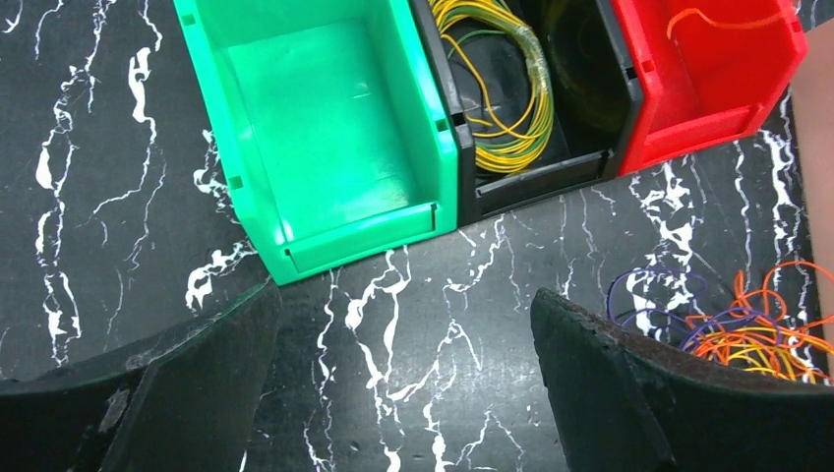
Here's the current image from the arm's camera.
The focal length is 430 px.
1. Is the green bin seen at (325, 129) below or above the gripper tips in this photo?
above
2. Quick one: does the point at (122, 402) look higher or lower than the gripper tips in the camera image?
lower
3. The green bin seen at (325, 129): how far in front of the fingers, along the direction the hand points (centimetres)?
17.1
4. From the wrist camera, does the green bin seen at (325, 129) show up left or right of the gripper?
left
